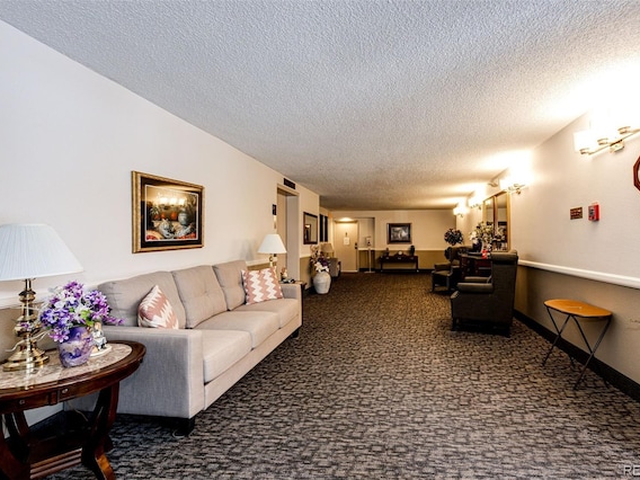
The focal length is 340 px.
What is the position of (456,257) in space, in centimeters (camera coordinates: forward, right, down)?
(821, 336, 43)

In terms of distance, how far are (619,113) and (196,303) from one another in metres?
3.95

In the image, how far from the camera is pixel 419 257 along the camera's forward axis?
1269 cm

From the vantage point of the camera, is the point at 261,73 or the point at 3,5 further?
the point at 261,73

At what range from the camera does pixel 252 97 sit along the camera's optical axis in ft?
9.83

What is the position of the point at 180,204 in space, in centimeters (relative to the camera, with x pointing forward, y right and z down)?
(351, -139, -36)

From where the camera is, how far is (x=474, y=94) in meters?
2.86

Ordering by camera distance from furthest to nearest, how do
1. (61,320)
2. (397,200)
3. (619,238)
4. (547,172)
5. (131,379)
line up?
(397,200) > (547,172) > (619,238) > (131,379) > (61,320)

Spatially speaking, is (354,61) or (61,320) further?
(354,61)

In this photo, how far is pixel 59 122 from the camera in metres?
2.36

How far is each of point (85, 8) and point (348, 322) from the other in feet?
14.4

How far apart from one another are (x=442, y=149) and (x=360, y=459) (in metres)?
3.90

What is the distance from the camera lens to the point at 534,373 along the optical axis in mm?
3008

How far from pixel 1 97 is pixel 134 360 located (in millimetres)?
1683

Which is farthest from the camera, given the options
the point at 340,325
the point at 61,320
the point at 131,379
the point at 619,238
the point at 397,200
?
the point at 397,200

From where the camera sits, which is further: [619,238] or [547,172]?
[547,172]

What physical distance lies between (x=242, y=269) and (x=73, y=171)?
7.09ft

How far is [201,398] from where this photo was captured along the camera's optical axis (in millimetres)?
2244

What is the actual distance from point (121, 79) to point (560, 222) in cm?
452

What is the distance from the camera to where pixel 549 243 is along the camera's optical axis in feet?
13.3

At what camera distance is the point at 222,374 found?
2.51m

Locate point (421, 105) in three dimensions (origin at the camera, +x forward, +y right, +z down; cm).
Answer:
(310, 94, -124)

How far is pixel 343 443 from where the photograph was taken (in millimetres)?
2050
